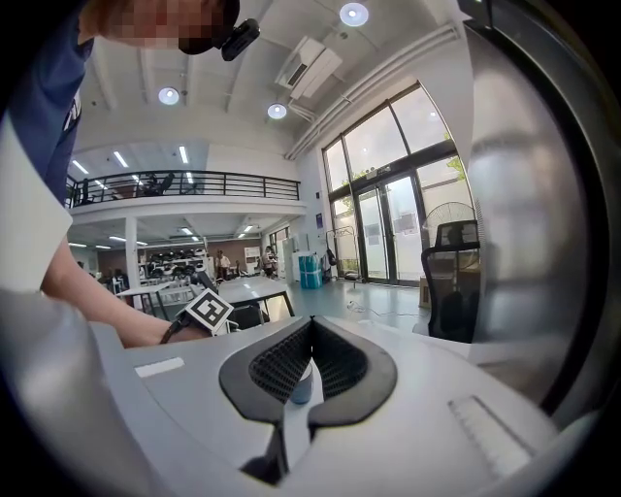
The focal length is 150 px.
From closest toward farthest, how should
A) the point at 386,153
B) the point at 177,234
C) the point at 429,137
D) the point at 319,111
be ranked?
the point at 429,137, the point at 386,153, the point at 319,111, the point at 177,234

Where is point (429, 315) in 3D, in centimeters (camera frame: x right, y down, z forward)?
(156.9, 93.1, 154.9)

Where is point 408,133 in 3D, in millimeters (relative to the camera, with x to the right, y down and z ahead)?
(2011, -2367, 2299)

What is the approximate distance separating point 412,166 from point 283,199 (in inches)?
144.65

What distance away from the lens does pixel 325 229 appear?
14.378 feet

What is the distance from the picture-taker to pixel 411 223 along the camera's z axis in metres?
2.633

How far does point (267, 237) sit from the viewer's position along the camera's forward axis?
24.213 feet

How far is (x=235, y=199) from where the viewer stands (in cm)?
376.6

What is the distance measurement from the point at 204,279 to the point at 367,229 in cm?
345.3

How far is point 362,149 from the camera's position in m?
3.326

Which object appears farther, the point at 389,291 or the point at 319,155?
the point at 319,155

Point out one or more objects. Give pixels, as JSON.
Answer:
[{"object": "cup", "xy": [301, 383]}]

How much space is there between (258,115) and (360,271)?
6055 millimetres

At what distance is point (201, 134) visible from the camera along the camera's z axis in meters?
3.404

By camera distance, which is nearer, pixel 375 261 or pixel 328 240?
pixel 375 261

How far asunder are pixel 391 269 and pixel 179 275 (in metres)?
5.298

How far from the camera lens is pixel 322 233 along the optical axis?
449.0 cm

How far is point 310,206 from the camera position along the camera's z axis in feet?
16.115
